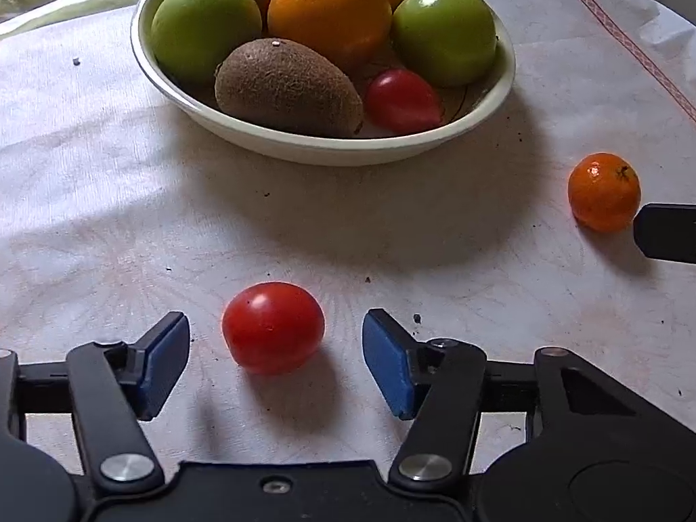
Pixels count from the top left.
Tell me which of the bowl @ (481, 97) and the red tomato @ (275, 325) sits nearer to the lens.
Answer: It's the red tomato.
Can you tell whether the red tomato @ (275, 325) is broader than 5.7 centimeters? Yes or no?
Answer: no
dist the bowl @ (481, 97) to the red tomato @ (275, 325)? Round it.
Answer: Around 0.15 meters.
